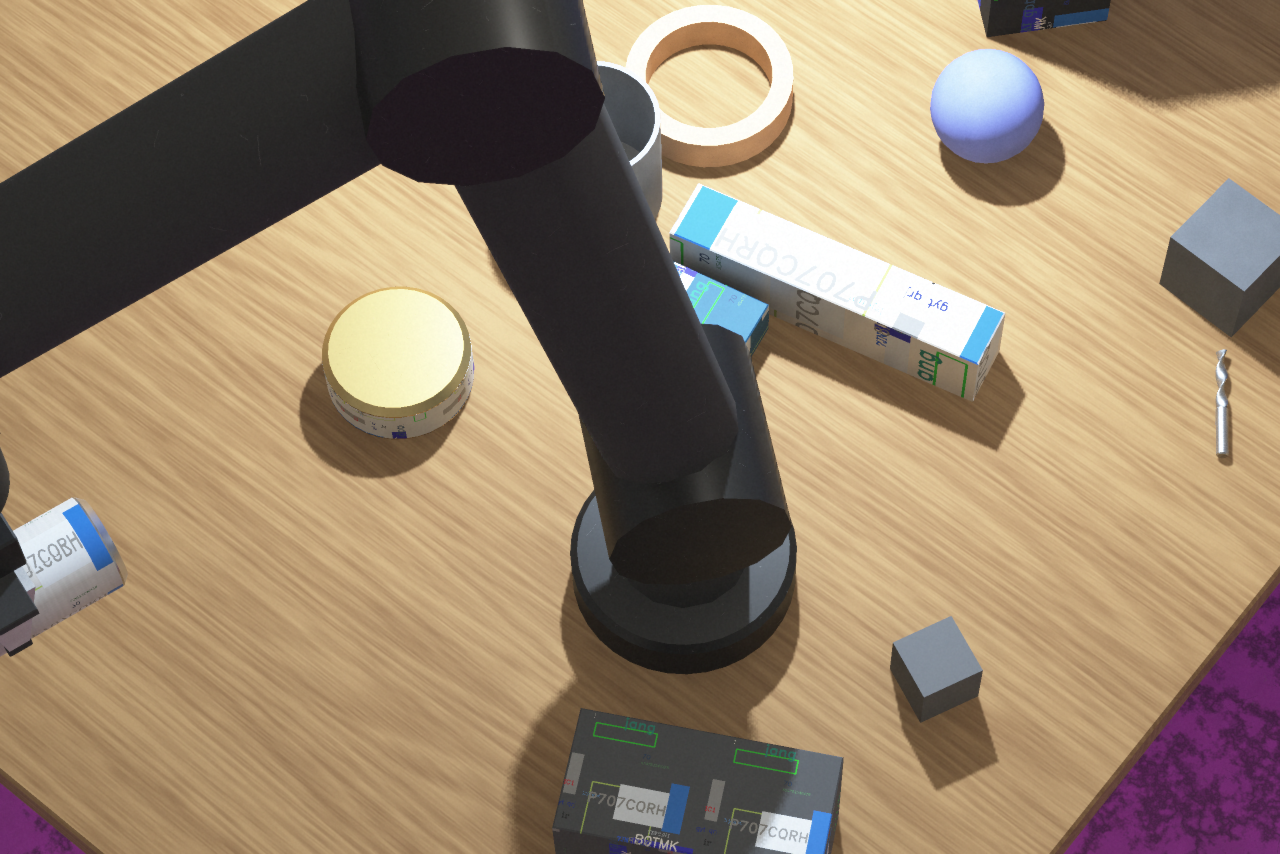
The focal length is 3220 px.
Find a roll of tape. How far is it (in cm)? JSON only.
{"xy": [735, 36], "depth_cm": 194.4}
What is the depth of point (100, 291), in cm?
134.3
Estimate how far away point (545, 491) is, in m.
1.820
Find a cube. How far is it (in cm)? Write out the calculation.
Position in the image: (936, 669)
Opposite edges: (918, 631), (953, 706)
Size in the image = sqrt((953 - 918)**2 + (706 - 631)**2) = 83 px
Physical size ~ 4.6 cm
Depth = focal length * physical size / size in the image = 3220 * 4.6 / 83 = 178.5 cm
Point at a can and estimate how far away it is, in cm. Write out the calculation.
Position in the image: (398, 362)
Opposite edges: (385, 288), (410, 437)
Size in the image = sqrt((410 - 385)**2 + (437 - 288)**2) = 151 px
Physical size ~ 8.8 cm
Depth = focal length * physical size / size in the image = 3220 * 8.8 / 151 = 187.7 cm
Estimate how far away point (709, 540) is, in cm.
164.1
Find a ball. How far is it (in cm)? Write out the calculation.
Position in the image: (987, 106)
Opposite edges: (930, 106), (1043, 106)
Size in the image = 1043 - 930 = 113 px
Physical size ~ 6.5 cm
Depth = focal length * physical size / size in the image = 3220 * 6.5 / 113 = 185.2 cm
